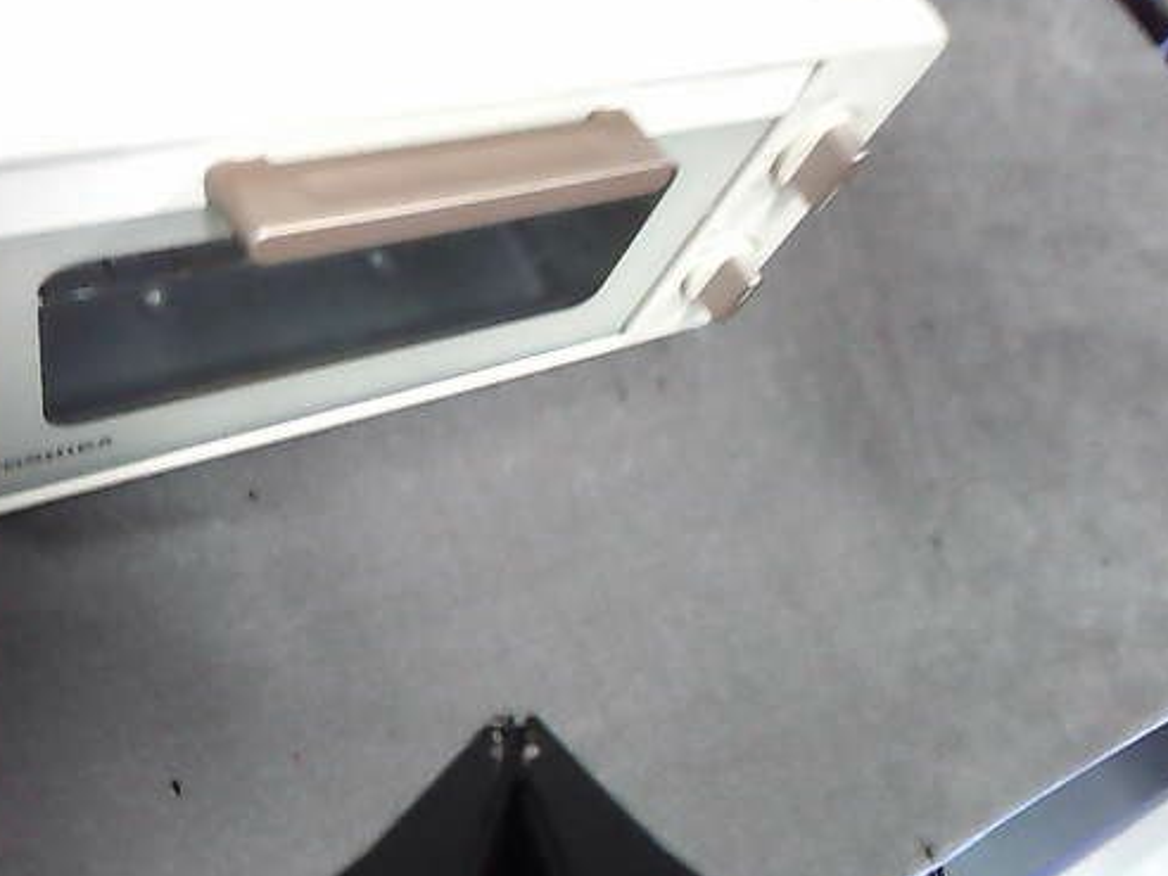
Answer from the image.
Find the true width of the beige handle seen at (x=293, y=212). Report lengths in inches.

approximately 1.0 inches

